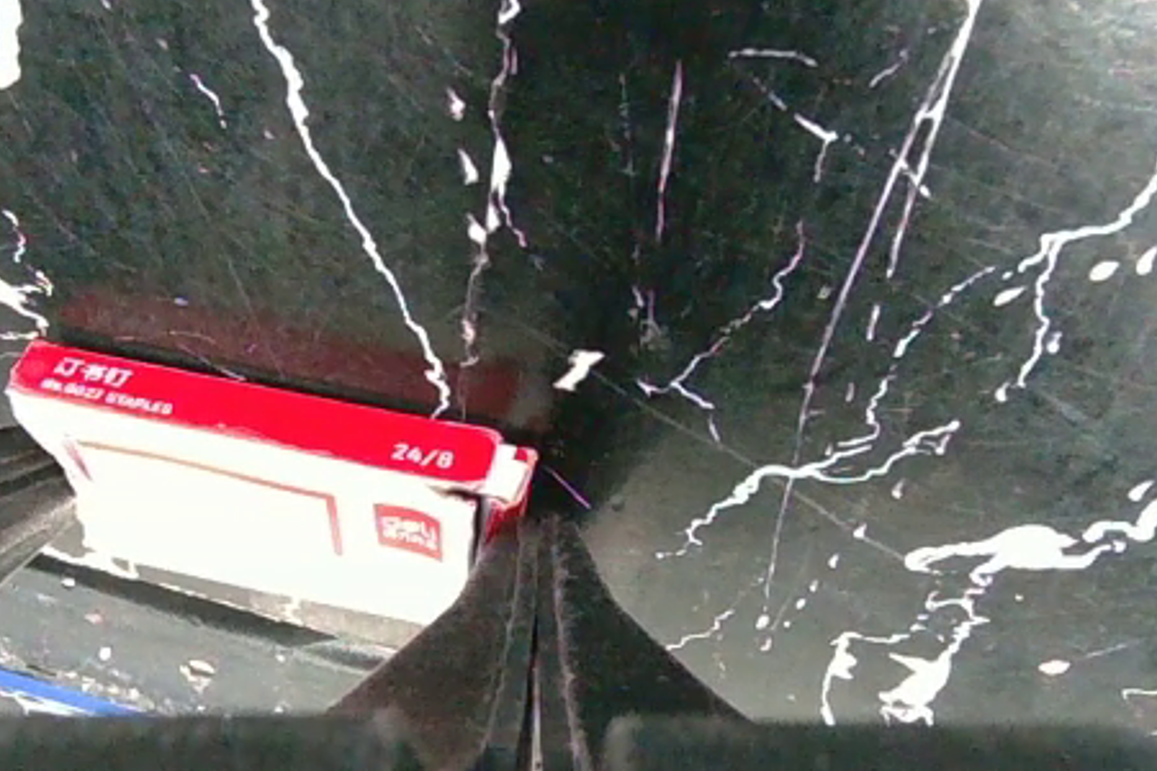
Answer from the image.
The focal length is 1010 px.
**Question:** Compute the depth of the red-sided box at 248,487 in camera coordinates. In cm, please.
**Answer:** 13.9 cm.

